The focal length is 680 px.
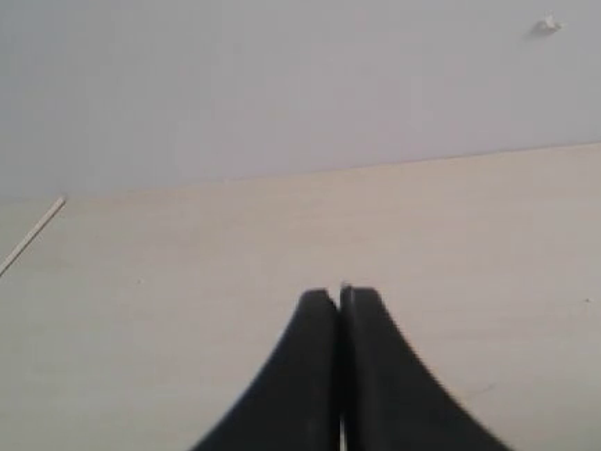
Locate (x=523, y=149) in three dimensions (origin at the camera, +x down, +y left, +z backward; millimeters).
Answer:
(-73, -215, -645)

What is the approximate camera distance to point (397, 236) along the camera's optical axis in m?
0.556

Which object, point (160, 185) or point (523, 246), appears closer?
point (523, 246)

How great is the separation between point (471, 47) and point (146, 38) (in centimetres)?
29.4

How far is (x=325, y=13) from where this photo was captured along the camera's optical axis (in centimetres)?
58.6

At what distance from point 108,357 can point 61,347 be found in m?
0.043

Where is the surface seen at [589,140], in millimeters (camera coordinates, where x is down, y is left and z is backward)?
(-80, -273, -632)

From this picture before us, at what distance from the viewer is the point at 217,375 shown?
0.448 meters

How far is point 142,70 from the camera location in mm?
637

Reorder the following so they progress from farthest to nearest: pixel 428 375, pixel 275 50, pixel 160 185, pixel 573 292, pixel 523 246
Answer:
pixel 160 185
pixel 275 50
pixel 523 246
pixel 573 292
pixel 428 375

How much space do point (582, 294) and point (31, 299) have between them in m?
0.418

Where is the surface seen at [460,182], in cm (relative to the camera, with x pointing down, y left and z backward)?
(-3.9, -14.6, -61.9)

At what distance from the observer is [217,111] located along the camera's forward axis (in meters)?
0.654

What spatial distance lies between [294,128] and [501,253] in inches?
9.58

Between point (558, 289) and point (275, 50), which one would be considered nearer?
point (558, 289)

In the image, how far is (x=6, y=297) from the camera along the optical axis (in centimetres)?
58.0

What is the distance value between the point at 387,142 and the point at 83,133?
0.986 ft

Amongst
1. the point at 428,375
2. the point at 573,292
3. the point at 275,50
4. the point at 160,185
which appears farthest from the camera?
the point at 160,185

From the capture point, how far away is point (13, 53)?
2.102ft

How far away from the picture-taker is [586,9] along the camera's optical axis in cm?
56.0

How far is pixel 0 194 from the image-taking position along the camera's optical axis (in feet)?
2.420

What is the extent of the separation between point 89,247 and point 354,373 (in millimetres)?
575
